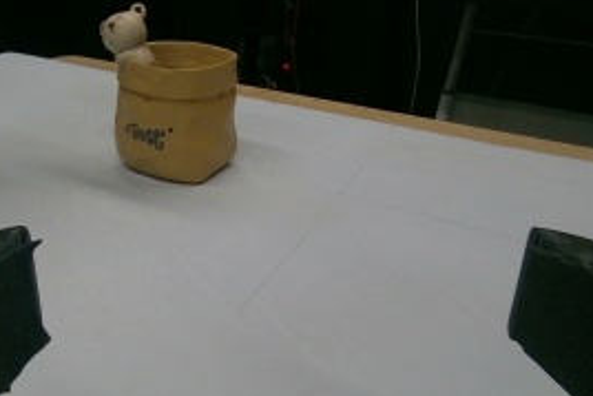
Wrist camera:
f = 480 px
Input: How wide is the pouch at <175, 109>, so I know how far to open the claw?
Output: Somewhere near 7.7 centimeters.
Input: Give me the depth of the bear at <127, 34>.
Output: It's roughly 28.8 centimeters from the lens.
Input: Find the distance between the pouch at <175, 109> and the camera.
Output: Estimated at 29.3 centimeters.
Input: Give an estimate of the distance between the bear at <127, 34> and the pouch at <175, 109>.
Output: It comes to 5.3 centimeters.
